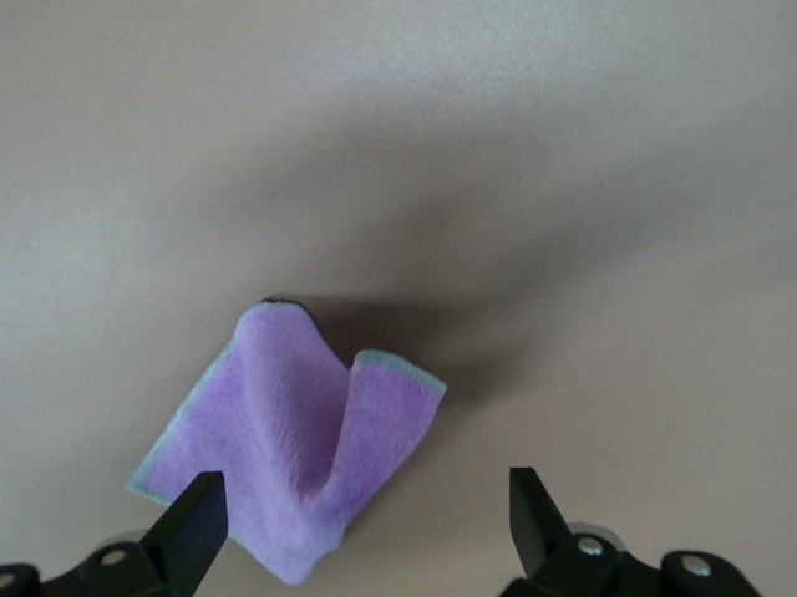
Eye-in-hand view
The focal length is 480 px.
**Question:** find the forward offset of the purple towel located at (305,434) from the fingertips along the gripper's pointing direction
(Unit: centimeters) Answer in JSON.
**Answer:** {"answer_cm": 3.7}

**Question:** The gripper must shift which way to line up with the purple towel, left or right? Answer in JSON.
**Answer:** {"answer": "left"}

